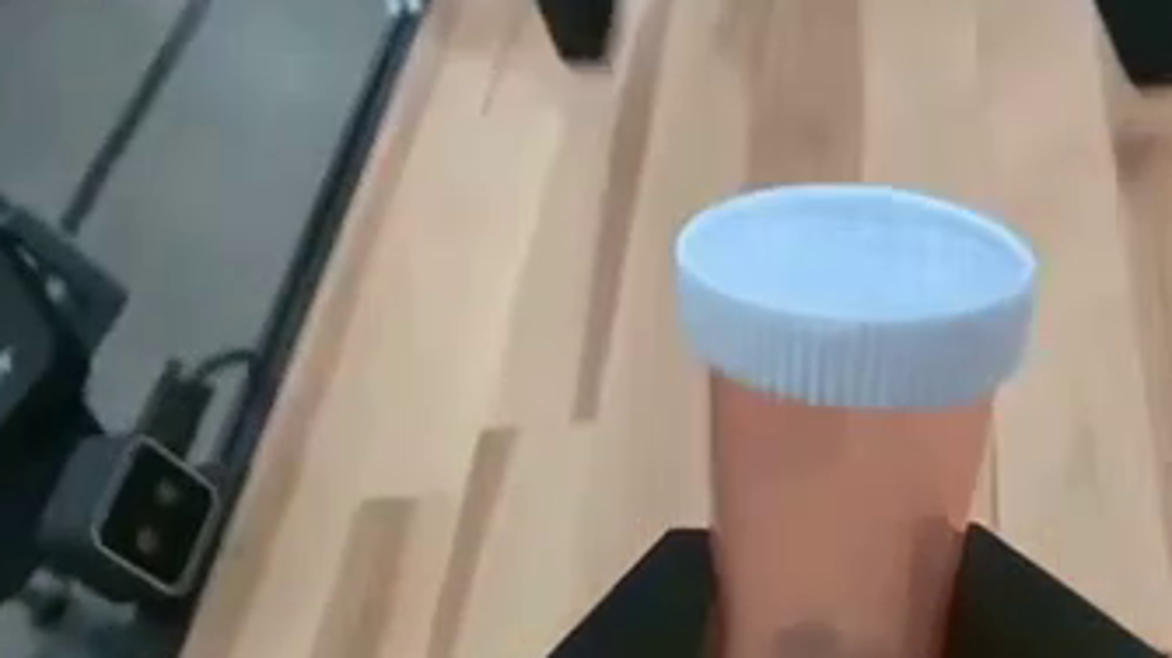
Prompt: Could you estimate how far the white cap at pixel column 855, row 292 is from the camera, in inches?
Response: 2.9 inches

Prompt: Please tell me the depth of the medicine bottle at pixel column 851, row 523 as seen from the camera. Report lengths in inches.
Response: 3.2 inches

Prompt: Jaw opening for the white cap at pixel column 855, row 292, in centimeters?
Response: 2.4 centimeters

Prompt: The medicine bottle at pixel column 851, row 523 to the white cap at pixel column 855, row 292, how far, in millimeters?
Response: 18 millimeters

